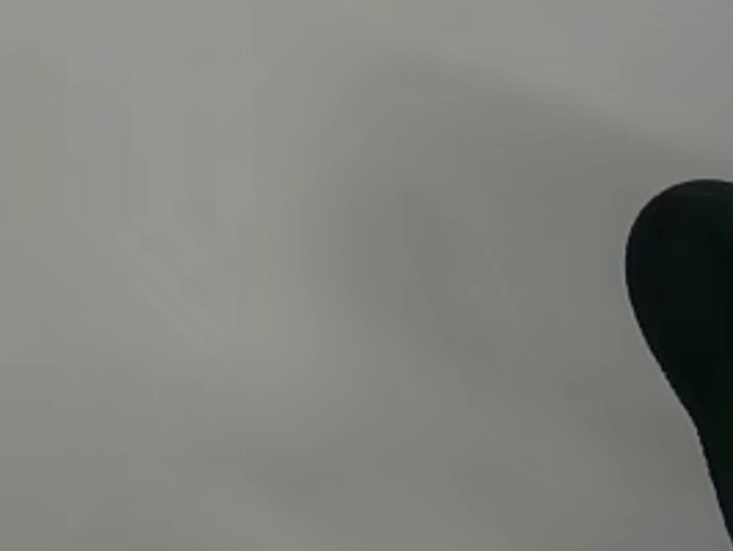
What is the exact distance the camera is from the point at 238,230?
0.17 meters

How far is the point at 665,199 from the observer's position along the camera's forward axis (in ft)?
0.34

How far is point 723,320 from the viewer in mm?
94

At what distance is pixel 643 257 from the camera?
0.351ft

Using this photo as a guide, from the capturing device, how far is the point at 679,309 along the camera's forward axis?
0.10 m

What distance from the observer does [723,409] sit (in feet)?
0.31

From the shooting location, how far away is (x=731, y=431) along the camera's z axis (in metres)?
0.09
